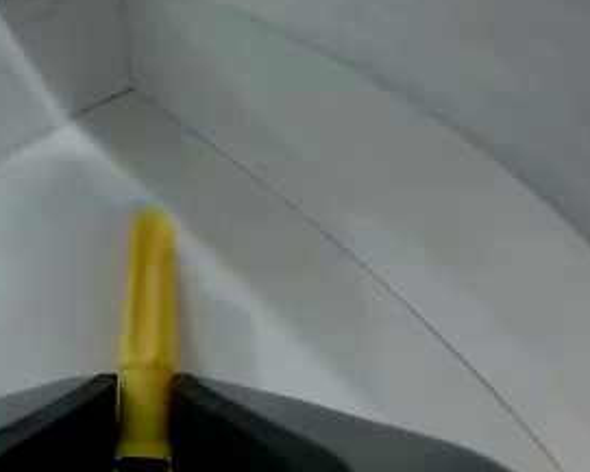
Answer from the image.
Less than 6 inches between the lens and the screwdriver @ <146, 318>? (yes/no)

yes

Would you say pixel <177, 42> or pixel <175, 394> is farther from the camera?

pixel <177, 42>

From where the camera stands, is pixel <216, 349> or pixel <364, 199> closer?

pixel <216, 349>

Give me the depth of pixel <31, 42>. (in inches)

4.0 inches

distance from camera to pixel <342, 233> (inches)?

5.8 inches

